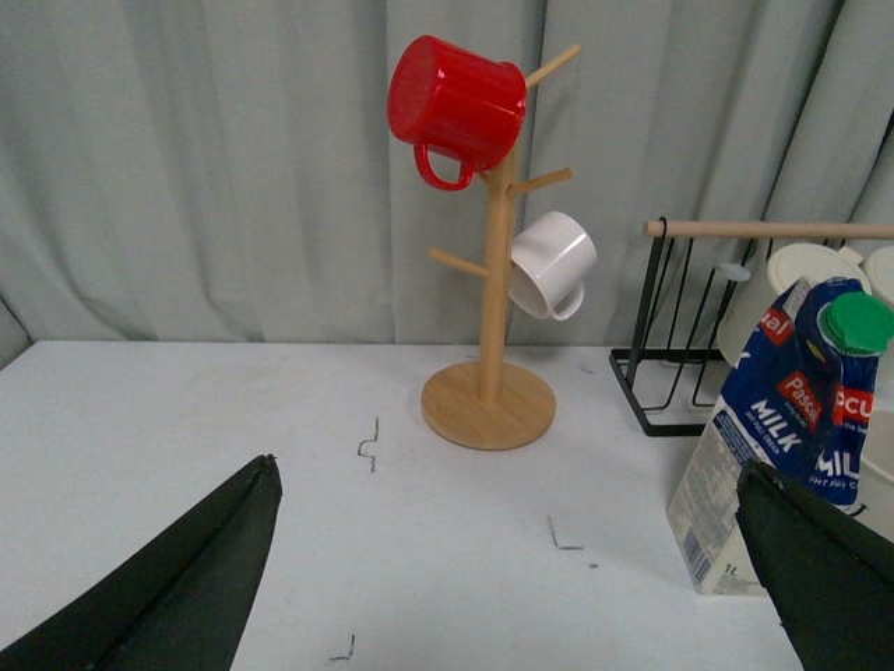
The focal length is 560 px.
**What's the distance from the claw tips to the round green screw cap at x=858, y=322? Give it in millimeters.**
260

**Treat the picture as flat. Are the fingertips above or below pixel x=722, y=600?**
above

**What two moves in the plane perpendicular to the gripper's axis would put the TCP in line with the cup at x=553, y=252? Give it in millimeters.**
right 79, then down 95

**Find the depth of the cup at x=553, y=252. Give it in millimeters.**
460

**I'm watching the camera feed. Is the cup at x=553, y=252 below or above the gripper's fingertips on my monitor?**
above

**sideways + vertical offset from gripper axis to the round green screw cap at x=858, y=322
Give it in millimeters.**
right 194, then down 57

